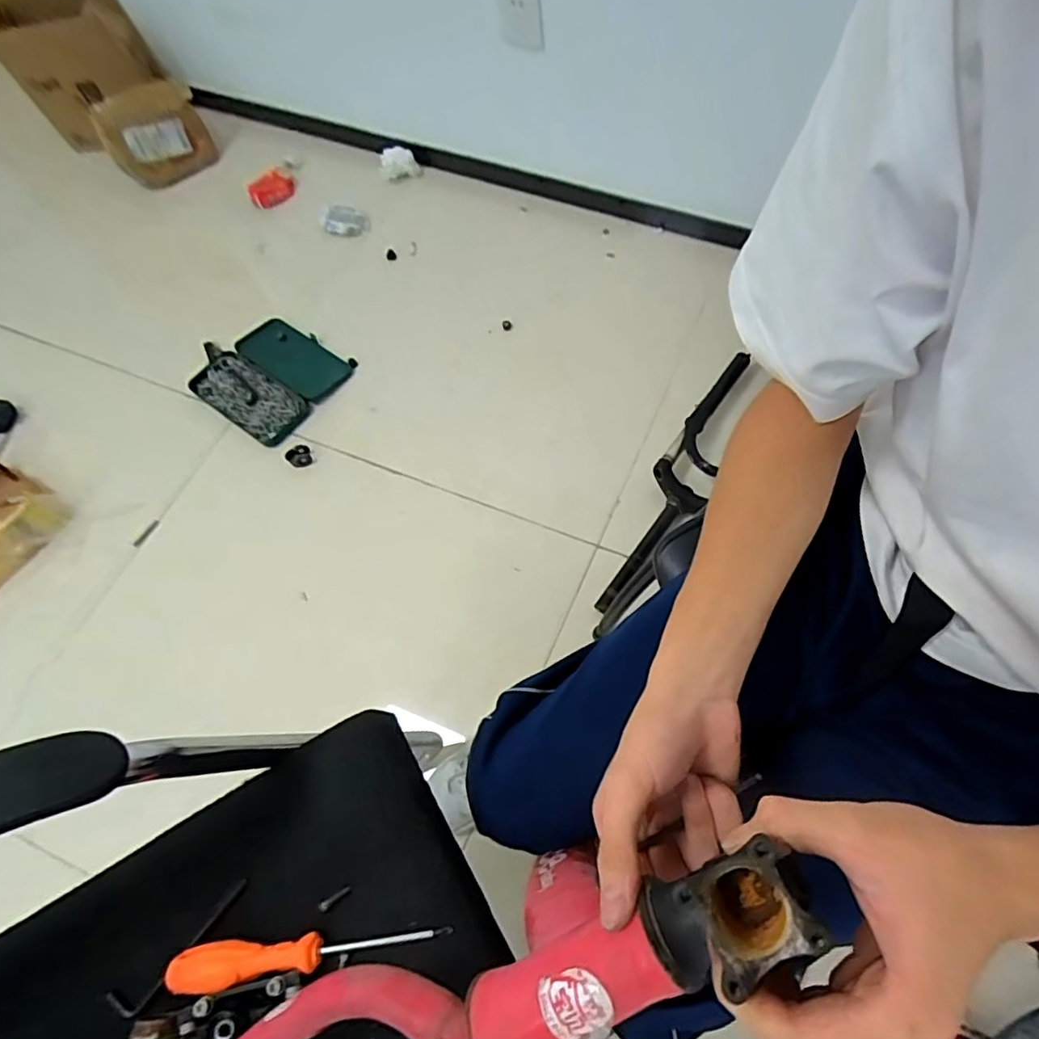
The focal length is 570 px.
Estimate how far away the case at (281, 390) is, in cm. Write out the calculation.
Edges: (206, 342), (309, 416)
Real size ≈ 26.5 cm
Size in pixels = √((309 - 206)² + (416 - 342)²) = 127 px
Distance = focal length · real size / size in pixels = 570 · 26.5 / 127 = 118.9 cm
